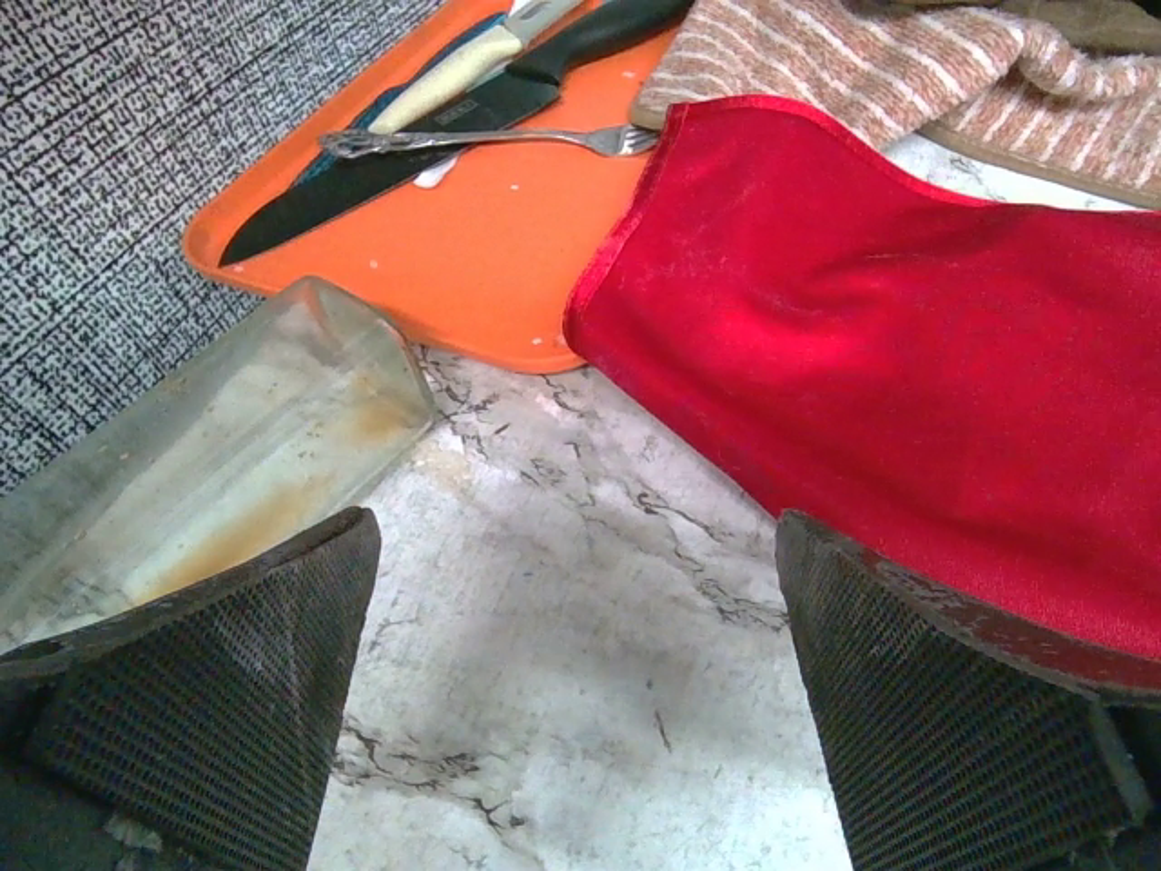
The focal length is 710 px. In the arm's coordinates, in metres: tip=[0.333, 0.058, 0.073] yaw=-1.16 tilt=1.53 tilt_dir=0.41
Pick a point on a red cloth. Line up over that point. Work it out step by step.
Red cloth: at (917, 363)
Going straight down, the gripper lands at: (579, 647)
Offset right in the picture ≈ 0.110 m
Offset up in the picture ≈ 0.080 m
Picture right, in the arm's axes = (cos(yaw), sin(yaw)) = (cos(-1.16), sin(-1.16)) = (0.399, -0.917)
Picture up, in the arm's axes = (-sin(yaw), cos(yaw)) = (0.917, 0.399)
Move = offset right × picture right + offset up × picture up = 0.110 × (0.399, -0.917) + 0.080 × (0.917, 0.399) = (0.117, -0.069) m
Goal = tip + move = (0.333, 0.058) + (0.117, -0.069) = (0.450, -0.011) m
Length of the move = √(0.117² + (-0.069)²) = 0.136 m
Lined up before moving (within 0.02 m)? 0.136 ≥ 0.02, so no
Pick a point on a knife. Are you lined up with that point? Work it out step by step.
Knife: at (526, 89)
Going straight down, the gripper lands at: (579, 647)
Offset right in the picture ≈ -0.027 m
Offset up in the picture ≈ 0.301 m
Picture right, in the arm's axes = (cos(yaw), sin(yaw)) = (cos(-1.16), sin(-1.16)) = (0.399, -0.917)
Picture up, in the arm's axes = (-sin(yaw), cos(yaw)) = (0.917, 0.399)
Move = offset right × picture right + offset up × picture up = -0.027 × (0.399, -0.917) + 0.301 × (0.917, 0.399) = (0.265, 0.145) m
Goal = tip + move = (0.333, 0.058) + (0.265, 0.145) = (0.598, 0.203) m
Length of the move = √(0.265² + 0.145²) = 0.302 m
Lined up (within 0.02 m)? 0.302 ≥ 0.02, so no
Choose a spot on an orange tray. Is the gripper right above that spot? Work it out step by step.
Orange tray: at (474, 262)
Going straight down, the gripper lands at: (579, 647)
Offset right in the picture ≈ -0.046 m
Offset up in the picture ≈ 0.170 m
Picture right, in the arm's axes = (cos(yaw), sin(yaw)) = (cos(-1.16), sin(-1.16)) = (0.399, -0.917)
Picture up, in the arm's axes = (-sin(yaw), cos(yaw)) = (0.917, 0.399)
Move = offset right × picture right + offset up × picture up = -0.046 × (0.399, -0.917) + 0.170 × (0.917, 0.399) = (0.138, 0.110) m
Goal = tip + move = (0.333, 0.058) + (0.138, 0.110) = (0.471, 0.168) m
Length of the move = √(0.138² + 0.110²) = 0.176 m
Lined up (within 0.02 m)? 0.176 ≥ 0.02, so no
